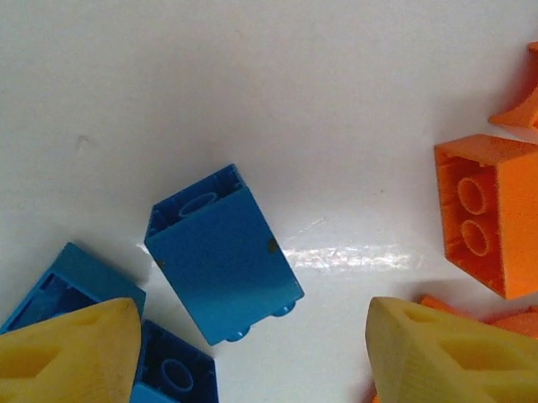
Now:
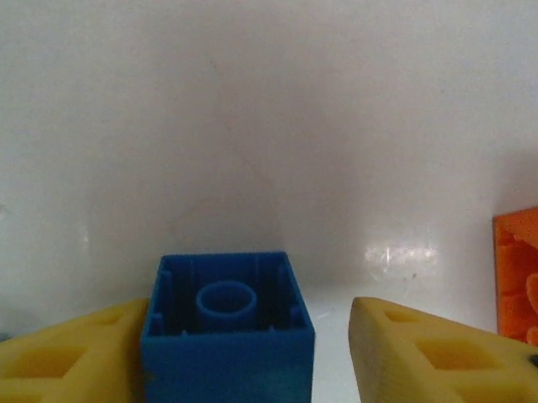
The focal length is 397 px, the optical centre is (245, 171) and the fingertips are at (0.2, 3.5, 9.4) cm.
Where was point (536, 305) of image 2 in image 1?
[464, 200]
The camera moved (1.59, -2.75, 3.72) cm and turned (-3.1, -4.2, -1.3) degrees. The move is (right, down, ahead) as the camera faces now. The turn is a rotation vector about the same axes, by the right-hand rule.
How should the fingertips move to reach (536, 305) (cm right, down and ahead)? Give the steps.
In image 1: (464, 200)
Lens distortion: small
Without the rotation = (464, 200) rotated by (3.1, 4.2, 1.3) degrees = (502, 185)
Shift in y = 185 - 305 = -120 px
Pixels from centre = 185 - 171 = 14 px
Depth = (focal length * move down - pixels from centre * move ahead) / shift = (397 * (-2.75) - 14 * 3.72) / (-120) = (-1091.75 - 52.08) / (-120) = -1143.83 / (-120) = 9.5 cm
Right of the camera = (x - centre x) * depth / focal length = (536 - 245) * 9.5 / 397 = 7.0 cm
Down from the camera = (y - centre y) * depth / focal length = (305 - 171) * 9.5 / 397 = 3.2 cm
Offset = (right, down, depth) - fingertips = (7.0, 3.2, 9.5) - (0.2, 3.5, 9.4) = (6.8, -0.3, 0.1) cm
Between the fingers? no
